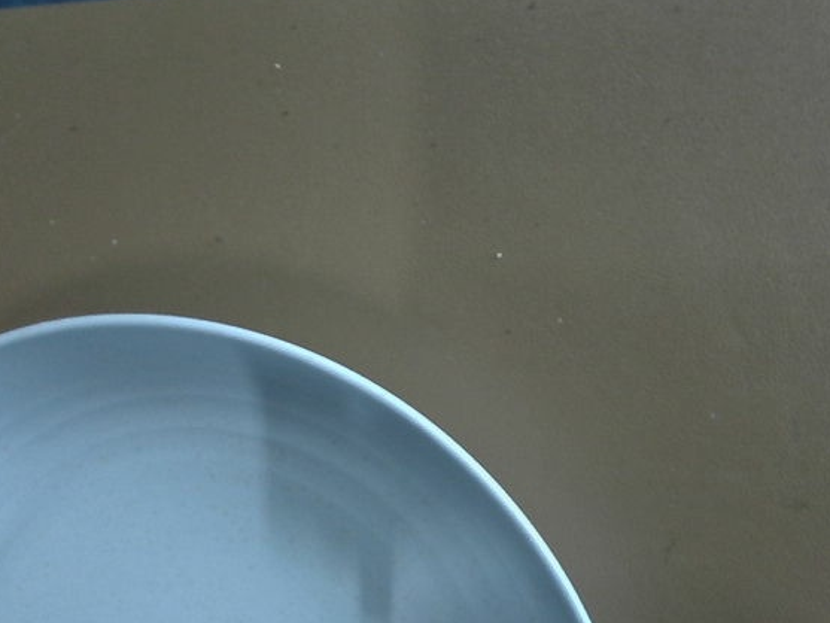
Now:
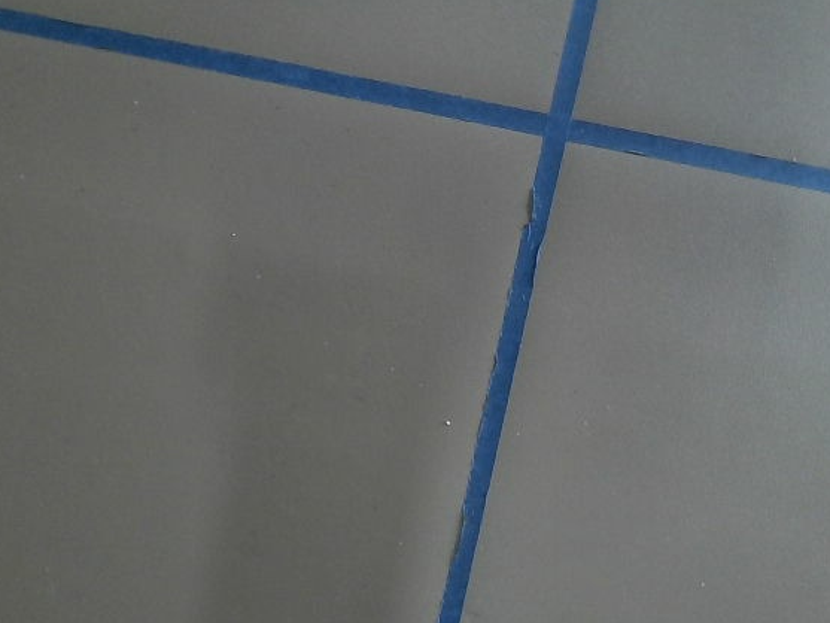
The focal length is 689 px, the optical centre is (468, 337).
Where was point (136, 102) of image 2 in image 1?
[279, 64]
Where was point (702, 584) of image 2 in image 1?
out of view
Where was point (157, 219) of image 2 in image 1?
[359, 260]
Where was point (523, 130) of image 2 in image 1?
out of view
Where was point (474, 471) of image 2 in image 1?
out of view
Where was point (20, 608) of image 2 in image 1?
out of view
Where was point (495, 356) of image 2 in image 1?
out of view
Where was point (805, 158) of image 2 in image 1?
out of view
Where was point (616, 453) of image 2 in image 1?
out of view
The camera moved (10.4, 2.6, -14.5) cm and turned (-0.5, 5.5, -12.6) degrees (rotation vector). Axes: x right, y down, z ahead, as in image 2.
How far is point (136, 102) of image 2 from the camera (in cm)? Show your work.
Same point in image 1: (279, 64)
Lens distortion: small
Corrected for the turn = (279, 64) rotated by (0.5, -5.5, 12.6) degrees = (273, 6)
Parallax in x = 273 − 136 = 137 px
Pixels from centre = 273 − 468 = -195 px
Depth = (focal length × move right − pixels from centre × move ahead) ÷ parallax = (689 × 10.4 − (-195) × (-14.5)) ÷ 137 = (7165.6 − 2827.5) ÷ 137 = 4338.1 ÷ 137 = 31.7 cm
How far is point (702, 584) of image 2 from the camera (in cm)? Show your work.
Same point in image 1: out of view, so can't triangulate
Depth by eye ≈ 31.7 cm
